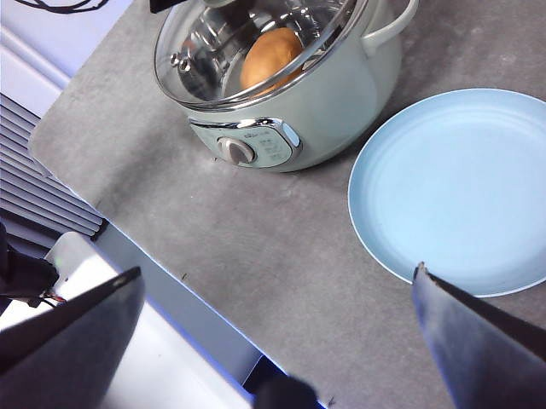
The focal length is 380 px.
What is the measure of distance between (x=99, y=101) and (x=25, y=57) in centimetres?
75.4

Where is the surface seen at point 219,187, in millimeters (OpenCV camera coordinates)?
(-77, -20, 492)

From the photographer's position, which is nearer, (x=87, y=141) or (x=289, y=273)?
(x=289, y=273)

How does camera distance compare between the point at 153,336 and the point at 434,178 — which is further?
the point at 153,336

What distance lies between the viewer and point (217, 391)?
0.39 meters

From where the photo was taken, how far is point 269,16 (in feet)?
1.51

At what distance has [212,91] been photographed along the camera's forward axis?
17.87 inches

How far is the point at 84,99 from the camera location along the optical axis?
72.6 cm

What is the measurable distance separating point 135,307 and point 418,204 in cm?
30.5

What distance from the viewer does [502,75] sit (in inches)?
15.34

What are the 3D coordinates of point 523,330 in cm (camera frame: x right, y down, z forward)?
(5.7, 3.0, 9.1)

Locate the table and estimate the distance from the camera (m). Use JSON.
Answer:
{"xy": [281, 247], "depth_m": 0.417}

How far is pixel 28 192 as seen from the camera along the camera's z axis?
137.4cm

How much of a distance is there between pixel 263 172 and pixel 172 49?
0.564 feet

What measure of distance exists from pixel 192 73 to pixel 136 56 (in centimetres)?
34.6

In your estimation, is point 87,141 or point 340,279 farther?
point 87,141

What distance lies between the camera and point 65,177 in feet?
2.12

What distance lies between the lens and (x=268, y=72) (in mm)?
384
